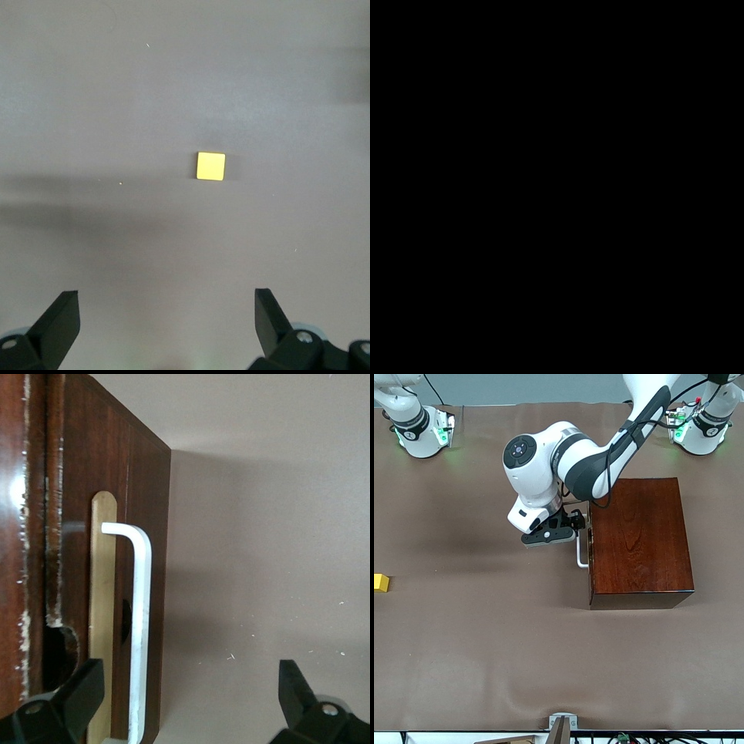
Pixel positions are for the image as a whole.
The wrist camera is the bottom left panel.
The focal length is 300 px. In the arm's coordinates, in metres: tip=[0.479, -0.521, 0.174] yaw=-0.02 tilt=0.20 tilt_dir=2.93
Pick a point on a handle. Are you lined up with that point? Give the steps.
Handle: at (140, 627)
Going straight down, the gripper lands at: (231, 608)
Error right in the picture ≈ -0.040 m
Error up in the picture ≈ 0.018 m, after correcting for the viewing angle (in raw pixels, the point is below the landing spot)
Picture right, in the arm's axes = (cos(yaw), sin(yaw)) = (cos(-0.02), sin(-0.02)) = (1.000, -0.020)
Picture up, in the arm's axes = (-sin(yaw), cos(yaw)) = (0.020, 1.000)
Move = error right × picture right + error up × picture up = -0.040 × (1.000, -0.020) + 0.018 × (0.020, 1.000) = (-0.040, 0.019) m
Goal = tip + move = (0.479, -0.521) + (-0.040, 0.019) = (0.439, -0.502) m
Length of the move = √((-0.040)² + 0.019²) = 0.044 m
Lined up (within 0.02 m)? 0.044 ≥ 0.02, so no
